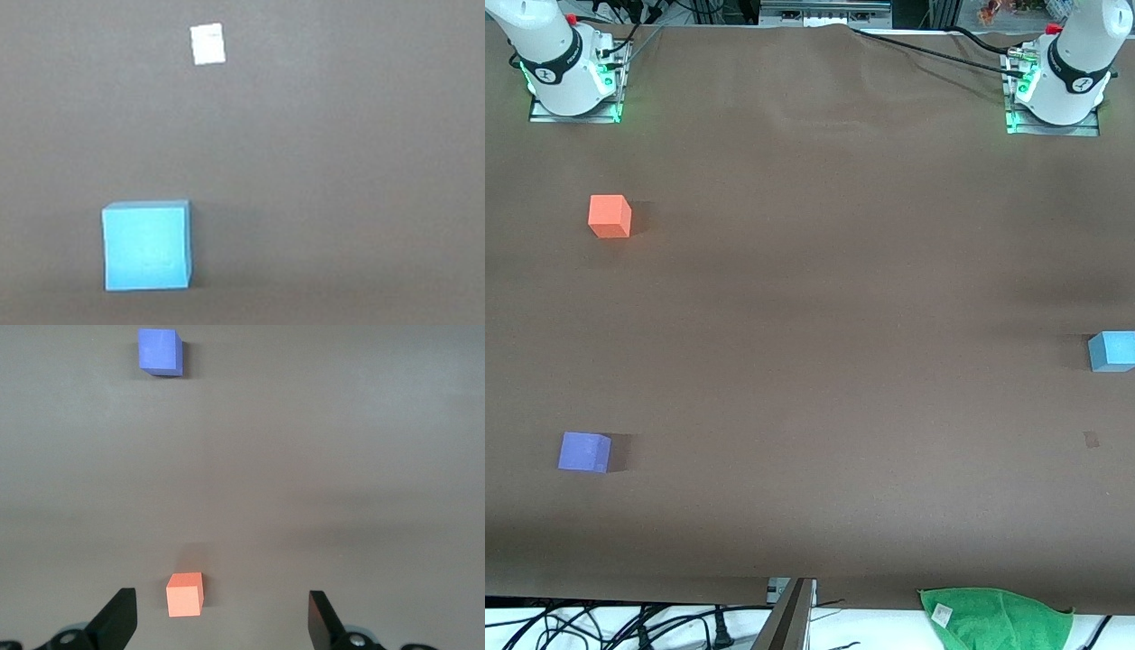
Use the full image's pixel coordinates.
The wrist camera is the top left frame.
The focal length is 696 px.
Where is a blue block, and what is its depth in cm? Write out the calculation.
Position in the image: (147, 246)
Edge pixels: (146, 201), (149, 289)
Apparent size = √((149 - 146)² + (289 - 201)²) = 88 px
Actual size ≈ 6.4 cm
Depth = focal length × actual size / apparent size = 696 × 6.4 / 88 = 50.6 cm
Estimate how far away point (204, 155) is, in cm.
55.6
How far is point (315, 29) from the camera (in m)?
0.543
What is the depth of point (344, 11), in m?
0.540
